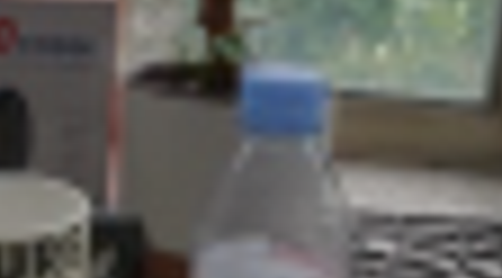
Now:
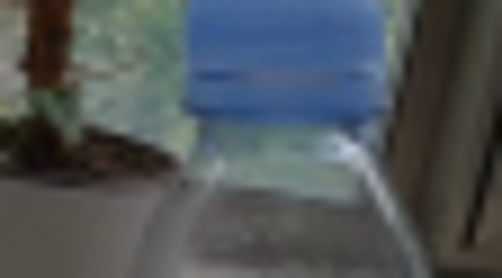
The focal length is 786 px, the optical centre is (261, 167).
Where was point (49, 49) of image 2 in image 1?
[219, 7]
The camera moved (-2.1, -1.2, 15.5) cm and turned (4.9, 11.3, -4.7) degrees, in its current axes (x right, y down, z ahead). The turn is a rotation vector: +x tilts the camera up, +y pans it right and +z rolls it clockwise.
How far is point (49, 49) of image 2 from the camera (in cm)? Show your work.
Same point in image 1: (219, 7)
Lens distortion: too large to triangulate
Depth by eye ≈ 43.5 cm
